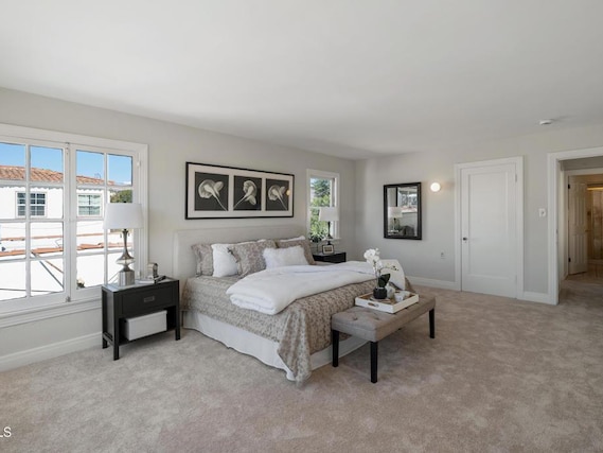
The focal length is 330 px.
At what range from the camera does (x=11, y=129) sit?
2921mm

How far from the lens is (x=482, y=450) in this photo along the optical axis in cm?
180

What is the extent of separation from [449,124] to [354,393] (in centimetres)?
337

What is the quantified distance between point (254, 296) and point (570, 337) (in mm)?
3252

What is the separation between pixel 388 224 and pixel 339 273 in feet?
10.1

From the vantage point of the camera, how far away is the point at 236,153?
470 centimetres

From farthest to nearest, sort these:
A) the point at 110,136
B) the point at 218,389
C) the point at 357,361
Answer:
1. the point at 110,136
2. the point at 357,361
3. the point at 218,389

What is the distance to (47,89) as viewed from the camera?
9.68 feet

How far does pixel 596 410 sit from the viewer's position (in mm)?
2132

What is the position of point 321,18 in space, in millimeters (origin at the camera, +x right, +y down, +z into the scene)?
(119, -1216, 1927)

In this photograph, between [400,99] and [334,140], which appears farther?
[334,140]

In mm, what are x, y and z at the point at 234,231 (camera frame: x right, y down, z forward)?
(-930, 75, 4601)

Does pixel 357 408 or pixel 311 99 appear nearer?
pixel 357 408

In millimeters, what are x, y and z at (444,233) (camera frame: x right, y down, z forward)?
(2456, 129, 5616)

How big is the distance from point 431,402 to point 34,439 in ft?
8.15

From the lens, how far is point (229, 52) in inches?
91.4

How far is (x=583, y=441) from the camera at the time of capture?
1853mm

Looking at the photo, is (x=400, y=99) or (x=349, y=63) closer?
(x=349, y=63)

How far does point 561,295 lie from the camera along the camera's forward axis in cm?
507

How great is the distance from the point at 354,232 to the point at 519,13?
5.10m

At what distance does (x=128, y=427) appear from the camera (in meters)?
2.06

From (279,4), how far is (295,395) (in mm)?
2505

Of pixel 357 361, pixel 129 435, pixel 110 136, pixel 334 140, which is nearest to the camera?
pixel 129 435
